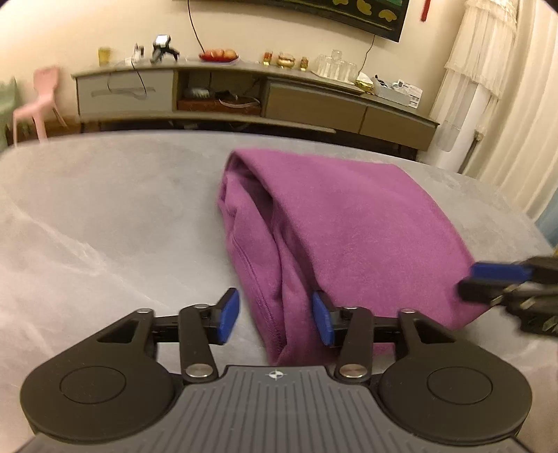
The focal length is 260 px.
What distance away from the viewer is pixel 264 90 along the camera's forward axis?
1243mm

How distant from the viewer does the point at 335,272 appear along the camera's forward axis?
0.511 ft

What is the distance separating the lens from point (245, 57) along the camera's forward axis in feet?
4.34

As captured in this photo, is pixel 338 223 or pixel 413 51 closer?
pixel 338 223

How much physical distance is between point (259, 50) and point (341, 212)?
5.171 feet

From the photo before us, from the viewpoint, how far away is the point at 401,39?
1272 millimetres

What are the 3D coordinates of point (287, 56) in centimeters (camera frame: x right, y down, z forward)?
(4.6, -109.0, 132.4)

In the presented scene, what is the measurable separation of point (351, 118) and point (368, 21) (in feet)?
2.30

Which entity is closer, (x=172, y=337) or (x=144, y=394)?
(x=144, y=394)

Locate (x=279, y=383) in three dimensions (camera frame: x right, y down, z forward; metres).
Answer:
(0.000, 0.038, 0.061)

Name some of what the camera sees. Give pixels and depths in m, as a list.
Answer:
- grey desk (105, 209): 0.222 m

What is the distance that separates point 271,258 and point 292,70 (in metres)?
1.53

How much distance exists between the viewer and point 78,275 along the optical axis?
163mm

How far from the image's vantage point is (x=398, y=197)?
0.23 m

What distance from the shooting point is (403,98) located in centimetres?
146.7

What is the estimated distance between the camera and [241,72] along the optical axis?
1.13 m

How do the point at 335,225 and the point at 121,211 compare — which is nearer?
the point at 335,225

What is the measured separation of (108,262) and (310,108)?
1338mm
